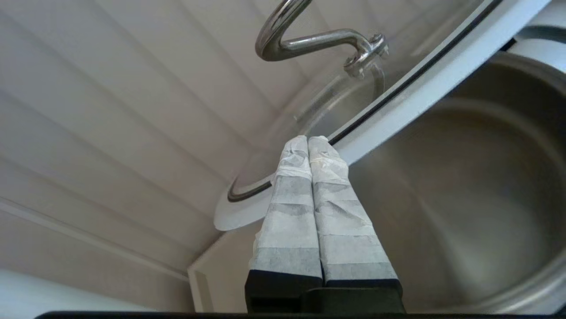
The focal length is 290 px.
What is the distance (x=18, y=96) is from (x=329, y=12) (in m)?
0.429

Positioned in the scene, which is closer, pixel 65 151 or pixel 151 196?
pixel 65 151

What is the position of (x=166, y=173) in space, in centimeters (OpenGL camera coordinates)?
(-18.6, -1.5, -45.7)

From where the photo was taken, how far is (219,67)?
1.358 feet

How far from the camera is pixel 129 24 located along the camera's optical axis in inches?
13.72

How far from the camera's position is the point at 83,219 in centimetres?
43.7

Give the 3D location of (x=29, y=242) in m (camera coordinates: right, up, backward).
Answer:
(-0.364, -0.113, -0.407)

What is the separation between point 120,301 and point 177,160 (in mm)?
233

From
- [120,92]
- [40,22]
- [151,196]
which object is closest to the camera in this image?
[40,22]

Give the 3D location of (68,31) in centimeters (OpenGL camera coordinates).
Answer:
(-25.0, 15.4, -33.0)

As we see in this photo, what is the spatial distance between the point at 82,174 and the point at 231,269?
288 millimetres

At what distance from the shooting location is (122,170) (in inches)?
16.81

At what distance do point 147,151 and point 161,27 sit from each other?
0.576 feet

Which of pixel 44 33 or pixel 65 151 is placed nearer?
pixel 44 33

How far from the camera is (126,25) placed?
34.8 centimetres

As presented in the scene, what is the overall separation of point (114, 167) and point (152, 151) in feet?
0.192

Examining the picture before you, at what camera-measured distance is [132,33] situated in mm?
355

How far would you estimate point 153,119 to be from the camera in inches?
16.18

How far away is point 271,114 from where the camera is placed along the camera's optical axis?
0.480 metres

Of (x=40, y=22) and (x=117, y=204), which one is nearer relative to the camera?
(x=40, y=22)

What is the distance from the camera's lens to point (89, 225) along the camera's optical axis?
44.4 cm

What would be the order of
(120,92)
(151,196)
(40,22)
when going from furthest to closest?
1. (151,196)
2. (120,92)
3. (40,22)

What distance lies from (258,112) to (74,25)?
259 millimetres
